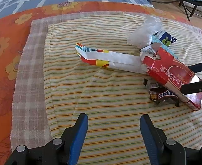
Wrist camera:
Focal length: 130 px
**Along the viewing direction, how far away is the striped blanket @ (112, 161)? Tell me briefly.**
The depth is 158 mm.

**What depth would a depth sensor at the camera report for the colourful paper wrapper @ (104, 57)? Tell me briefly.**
Around 225 mm.

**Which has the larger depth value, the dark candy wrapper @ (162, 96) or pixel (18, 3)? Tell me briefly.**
Pixel (18, 3) is further away.

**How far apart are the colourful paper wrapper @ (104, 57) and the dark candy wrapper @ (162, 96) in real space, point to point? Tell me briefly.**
124 mm

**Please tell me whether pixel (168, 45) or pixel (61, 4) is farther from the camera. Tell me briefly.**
Pixel (61, 4), by depth.

